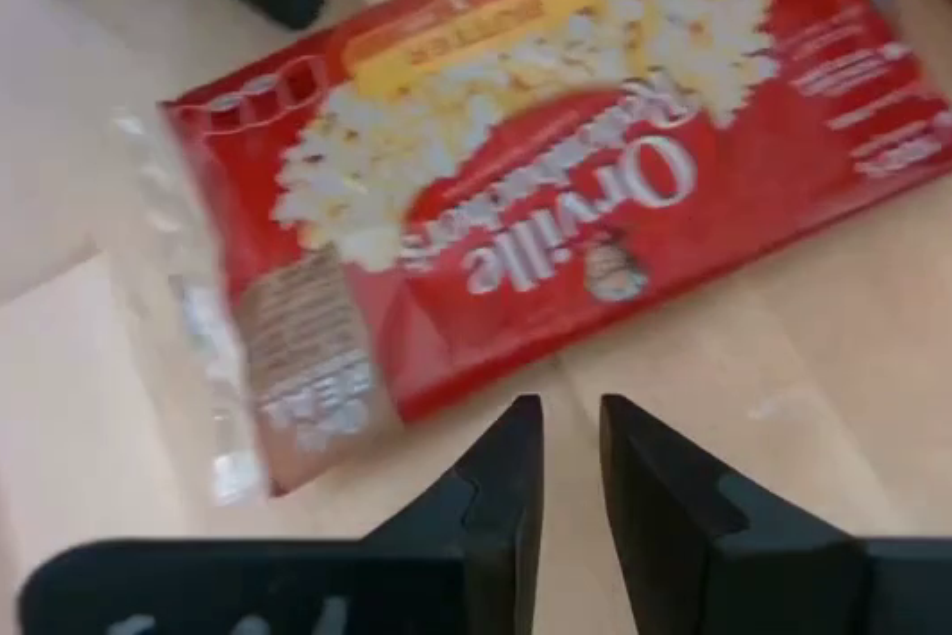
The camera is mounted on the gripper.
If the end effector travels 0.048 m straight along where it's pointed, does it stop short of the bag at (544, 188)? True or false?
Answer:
False.
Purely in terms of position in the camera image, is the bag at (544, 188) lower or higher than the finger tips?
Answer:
Higher.
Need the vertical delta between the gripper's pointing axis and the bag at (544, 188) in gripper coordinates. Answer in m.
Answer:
0.037 m up.
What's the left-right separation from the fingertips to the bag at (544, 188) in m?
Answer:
0.006 m left.
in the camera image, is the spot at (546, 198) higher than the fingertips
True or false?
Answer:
True.
